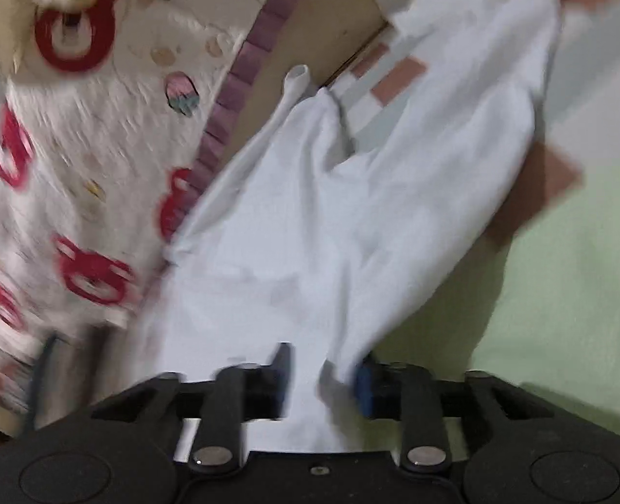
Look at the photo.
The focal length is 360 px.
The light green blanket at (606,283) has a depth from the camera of 11.3 cm.
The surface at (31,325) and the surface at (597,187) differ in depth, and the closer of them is the surface at (597,187).
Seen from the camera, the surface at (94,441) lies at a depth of 5.1 cm.
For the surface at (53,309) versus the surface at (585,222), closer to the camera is the surface at (585,222).
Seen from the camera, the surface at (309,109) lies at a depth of 49.2 cm.
